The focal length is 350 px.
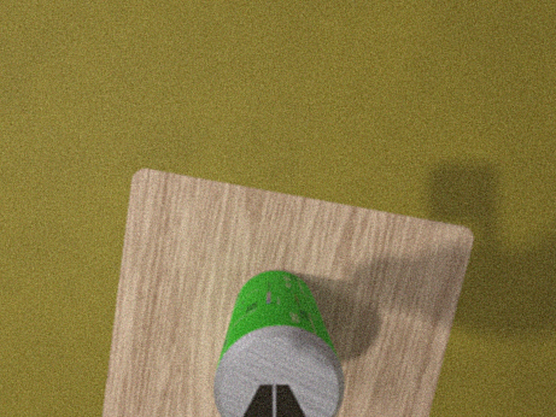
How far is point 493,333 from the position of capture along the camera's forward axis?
0.966ft

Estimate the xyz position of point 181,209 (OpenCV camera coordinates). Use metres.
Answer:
(-0.077, 0.001, 0.280)

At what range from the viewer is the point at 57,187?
277mm

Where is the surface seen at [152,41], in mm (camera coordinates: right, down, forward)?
(-94, -123, 272)

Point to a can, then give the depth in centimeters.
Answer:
[279,352], 16.4 centimeters

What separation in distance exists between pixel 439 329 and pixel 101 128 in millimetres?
320

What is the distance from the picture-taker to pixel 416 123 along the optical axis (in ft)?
0.923

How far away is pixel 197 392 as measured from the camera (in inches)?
11.41

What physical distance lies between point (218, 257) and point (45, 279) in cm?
14.0

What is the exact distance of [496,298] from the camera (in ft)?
0.959

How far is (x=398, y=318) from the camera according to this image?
0.954 ft

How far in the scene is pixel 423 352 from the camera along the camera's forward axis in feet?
0.963

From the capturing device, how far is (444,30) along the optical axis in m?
0.278
